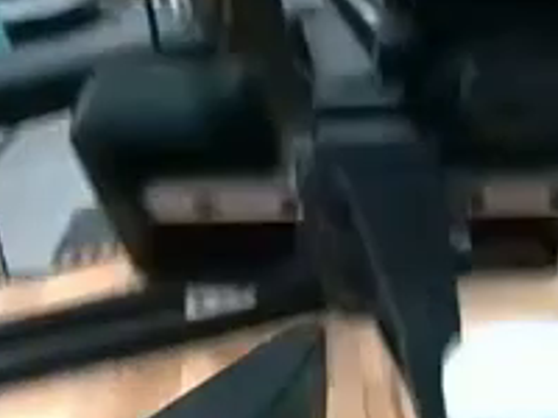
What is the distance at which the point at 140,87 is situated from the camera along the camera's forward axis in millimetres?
196

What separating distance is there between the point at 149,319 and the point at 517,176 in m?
0.506

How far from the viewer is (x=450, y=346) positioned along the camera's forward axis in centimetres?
16.1

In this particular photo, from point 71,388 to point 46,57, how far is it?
450mm

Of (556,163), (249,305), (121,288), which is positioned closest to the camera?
(556,163)

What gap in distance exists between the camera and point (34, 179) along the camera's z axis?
3.544 metres

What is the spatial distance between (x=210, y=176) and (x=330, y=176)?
0.121ft

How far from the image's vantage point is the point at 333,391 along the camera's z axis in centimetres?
54.7

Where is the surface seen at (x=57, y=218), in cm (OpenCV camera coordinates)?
(-70.8, 3.2, 312.9)

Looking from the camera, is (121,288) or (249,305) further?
(121,288)

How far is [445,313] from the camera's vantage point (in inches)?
6.45

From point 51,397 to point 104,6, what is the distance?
1.943 ft

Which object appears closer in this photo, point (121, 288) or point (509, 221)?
point (509, 221)

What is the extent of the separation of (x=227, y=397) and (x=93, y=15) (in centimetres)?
103.1

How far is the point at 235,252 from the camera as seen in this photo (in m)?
0.229

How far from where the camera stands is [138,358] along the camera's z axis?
64.3 centimetres

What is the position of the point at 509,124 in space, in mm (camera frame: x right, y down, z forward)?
(49, -18, 186)

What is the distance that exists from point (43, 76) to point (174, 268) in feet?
2.500

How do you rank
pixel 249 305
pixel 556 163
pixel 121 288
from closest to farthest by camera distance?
pixel 556 163 → pixel 249 305 → pixel 121 288

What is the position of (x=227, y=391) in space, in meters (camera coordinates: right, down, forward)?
(-0.005, 0.017, 0.088)

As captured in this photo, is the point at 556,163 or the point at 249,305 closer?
the point at 556,163

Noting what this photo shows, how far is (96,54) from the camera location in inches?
37.25

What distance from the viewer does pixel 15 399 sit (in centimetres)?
63.7
